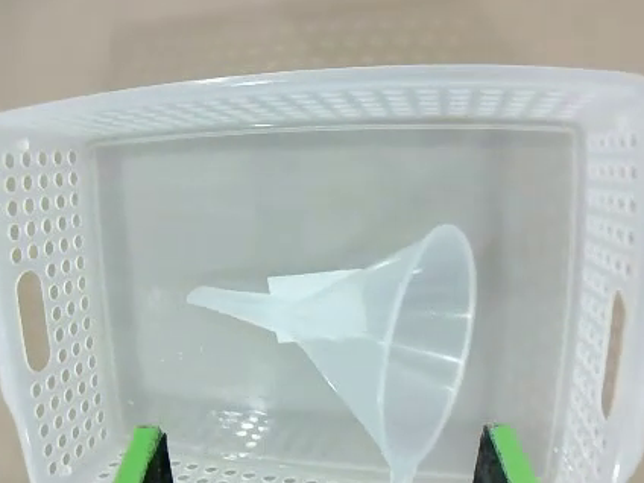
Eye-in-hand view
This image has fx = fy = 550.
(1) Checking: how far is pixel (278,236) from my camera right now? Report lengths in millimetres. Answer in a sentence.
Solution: Measured from the camera, pixel (278,236) is 277 mm away.
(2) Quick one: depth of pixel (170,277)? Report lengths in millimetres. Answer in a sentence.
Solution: From the lens, pixel (170,277) is about 295 mm away.
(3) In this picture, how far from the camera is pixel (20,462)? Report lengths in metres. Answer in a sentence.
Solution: In camera coordinates, pixel (20,462) has a depth of 0.347 m.
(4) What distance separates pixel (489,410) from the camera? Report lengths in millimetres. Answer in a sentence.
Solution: The camera sees pixel (489,410) at a depth of 264 mm.
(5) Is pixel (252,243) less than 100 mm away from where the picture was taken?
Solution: Nope
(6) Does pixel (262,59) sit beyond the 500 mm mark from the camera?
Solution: Nope
